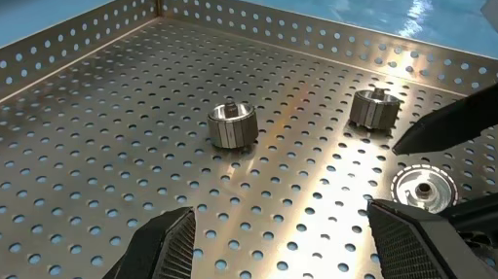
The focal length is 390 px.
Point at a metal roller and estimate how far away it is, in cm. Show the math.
Location: (374, 111)
Opposite edges: (353, 102), (395, 114)
Size in pixels = √((395 - 353)² + (114 - 102)²) = 44 px
True size ≈ 3.3 cm
Depth = focal length · true size / size in pixels = 390 · 3.3 / 44 = 29.2 cm
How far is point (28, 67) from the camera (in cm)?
33.1
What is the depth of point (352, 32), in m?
0.372
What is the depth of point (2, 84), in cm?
31.4
